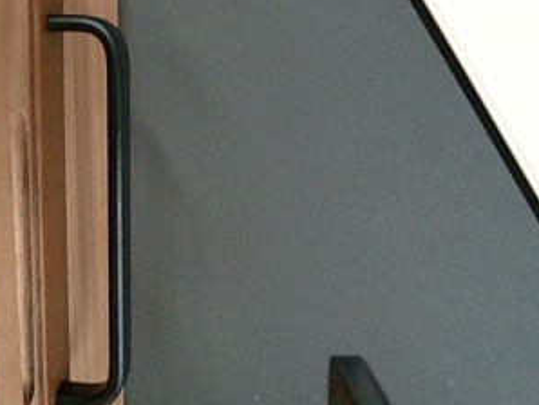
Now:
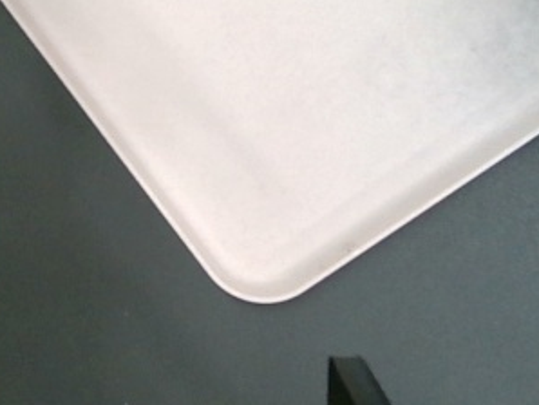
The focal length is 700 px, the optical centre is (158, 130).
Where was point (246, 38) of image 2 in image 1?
out of view
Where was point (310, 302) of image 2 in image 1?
out of view
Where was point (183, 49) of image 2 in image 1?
out of view
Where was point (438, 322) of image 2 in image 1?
out of view
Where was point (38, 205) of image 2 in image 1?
[398, 177]
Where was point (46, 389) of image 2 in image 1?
[371, 359]
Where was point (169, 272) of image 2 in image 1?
[525, 257]
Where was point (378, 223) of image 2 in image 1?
out of view
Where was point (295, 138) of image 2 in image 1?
out of view
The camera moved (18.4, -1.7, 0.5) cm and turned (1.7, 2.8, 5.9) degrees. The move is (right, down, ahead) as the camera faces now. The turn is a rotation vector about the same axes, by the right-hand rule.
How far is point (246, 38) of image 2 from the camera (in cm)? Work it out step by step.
In image 1: out of view, so can't triangulate
Depth ≈ 36.0 cm
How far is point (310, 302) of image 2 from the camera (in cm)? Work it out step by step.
In image 1: out of view, so can't triangulate
Depth ≈ 37.5 cm
